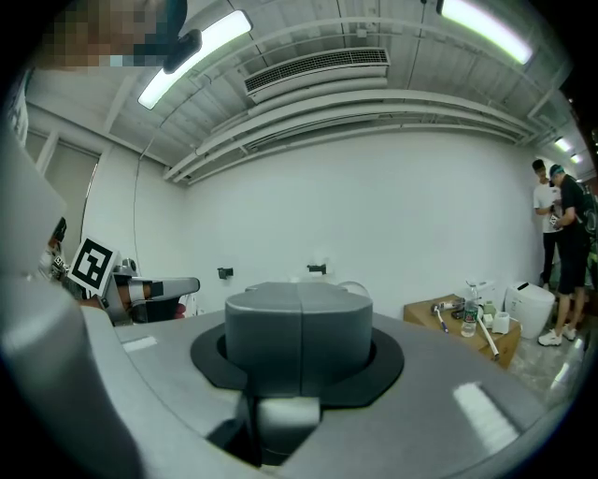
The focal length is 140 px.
Question: Tell me which of the spot at pixel (246, 317) and the spot at pixel (339, 248) sits nearer to the lens.
Answer: The spot at pixel (246, 317)

Question: Between the spot at pixel (339, 248) and the spot at pixel (282, 257), how far is it?
Answer: 23.0 in

Question: does the spot at pixel (416, 140) exceed 20 in in distance from the camera
Answer: Yes

Question: Is it the spot at pixel (369, 286) or the spot at pixel (282, 257) that's closer to the camera?
Answer: The spot at pixel (369, 286)

Question: How far does the camera sit from the spot at pixel (428, 210)?
Answer: 41.5 in

Question: Estimate depth: the spot at pixel (318, 175).
Answer: 55.5 in

